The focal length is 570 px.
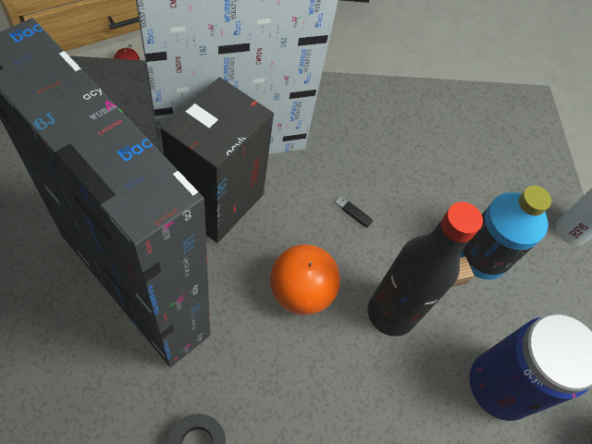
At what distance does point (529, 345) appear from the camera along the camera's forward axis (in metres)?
0.526

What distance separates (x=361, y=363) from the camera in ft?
2.115

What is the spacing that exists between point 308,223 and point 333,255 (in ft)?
0.174

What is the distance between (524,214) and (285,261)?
26.1 centimetres

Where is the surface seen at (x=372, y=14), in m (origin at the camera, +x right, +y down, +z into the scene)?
(0.306, -0.832, 2.295)

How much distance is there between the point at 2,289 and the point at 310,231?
14.15 inches

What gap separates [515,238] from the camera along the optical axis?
2.053ft

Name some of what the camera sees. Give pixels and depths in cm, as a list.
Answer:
- box [108,191]: 37.3 cm
- bottle [423,272]: 53.2 cm
- jar [534,368]: 52.1 cm
- plug [354,212]: 73.0 cm

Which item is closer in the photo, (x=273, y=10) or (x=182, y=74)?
(x=273, y=10)

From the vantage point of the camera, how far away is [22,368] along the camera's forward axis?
59.9cm

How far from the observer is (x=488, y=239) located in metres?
0.652

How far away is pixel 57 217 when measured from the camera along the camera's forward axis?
23.38 inches

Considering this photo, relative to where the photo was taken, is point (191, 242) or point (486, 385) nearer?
point (191, 242)

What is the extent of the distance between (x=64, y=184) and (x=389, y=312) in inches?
13.95

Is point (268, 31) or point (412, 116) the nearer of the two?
point (268, 31)

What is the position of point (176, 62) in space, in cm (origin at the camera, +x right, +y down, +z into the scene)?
(-12.1, -16.1, 57.8)

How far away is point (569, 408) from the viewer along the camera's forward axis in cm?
64.8

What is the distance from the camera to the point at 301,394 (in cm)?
62.0
